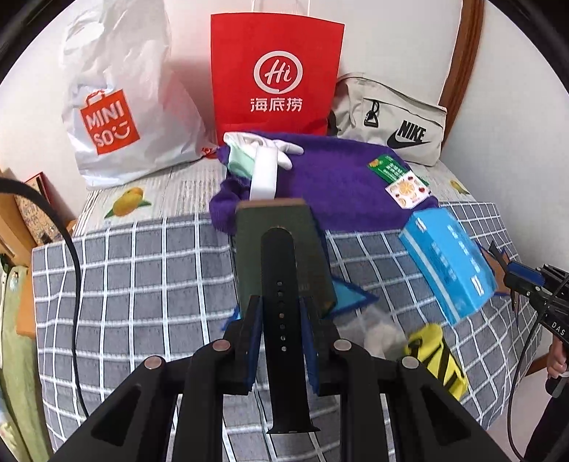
Taking depth into account, what's the distance between the surface at column 281, row 293 and the surface at column 313, row 68?
a. 39.0 centimetres
b. 27.8 centimetres
a
Looking at this photo, what's the depth of the surface at column 460, row 180?
a. 59.9 centimetres
b. 14.9 centimetres
c. 7.4 centimetres
d. 29.9 centimetres
a
Estimate, in the real 3D scene, the distance from the surface at column 193, row 306 to the surface at column 103, row 239.
a. 16.2 centimetres
b. 7.7 centimetres
a
Give me the depth of the surface at column 246, row 126.
a. 75.5 centimetres
b. 39.4 centimetres
b
How far into the scene is the surface at column 323, row 387, counting from the camera?
a. 5.8 centimetres
b. 10.7 centimetres
c. 3.2 centimetres
a
